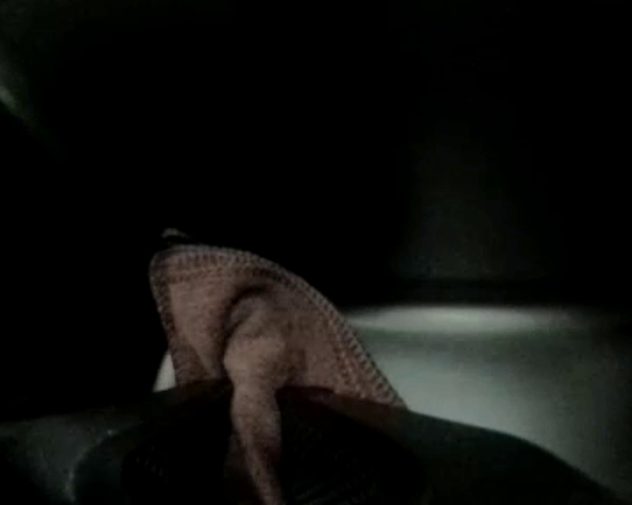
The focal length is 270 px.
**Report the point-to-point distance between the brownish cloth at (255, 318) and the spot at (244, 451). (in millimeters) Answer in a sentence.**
I get 55 millimeters.

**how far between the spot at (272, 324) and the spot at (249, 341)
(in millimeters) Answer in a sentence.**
It comes to 12 millimeters.

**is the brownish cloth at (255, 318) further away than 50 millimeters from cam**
Yes.

